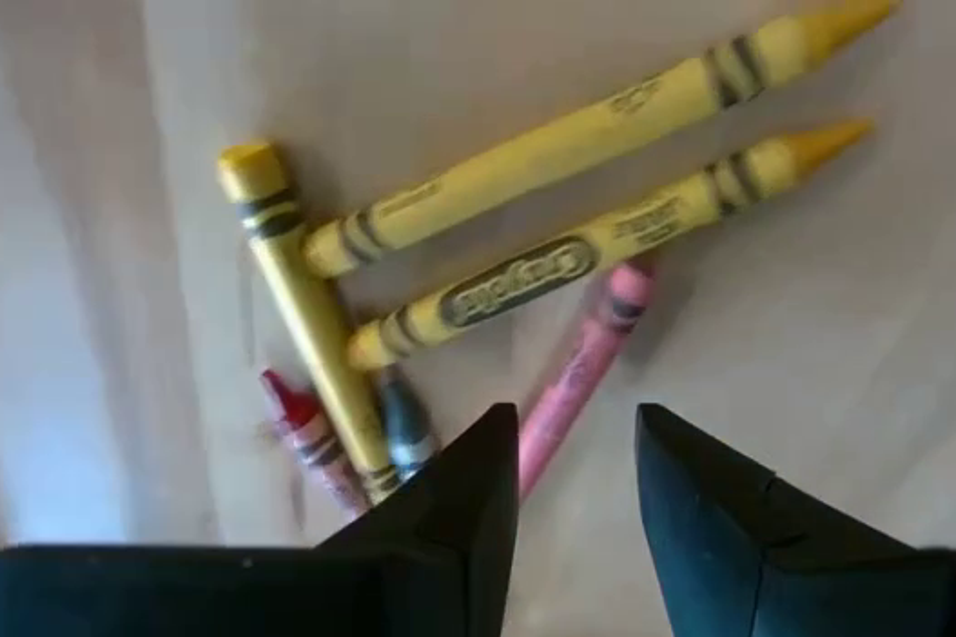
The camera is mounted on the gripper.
As shown by the wrist cam, the gripper reaches the pink crayon seen at (x=608, y=323) in aim by moving up.
The left/right displacement of the red crayon seen at (x=302, y=423) relative to the tool tip is 2.2 in left.
In the end effector's own frame, reaching the yellow crayon seen at (x=762, y=171) takes a move of 1.0 in right, 1.9 in up and 0.2 in back.
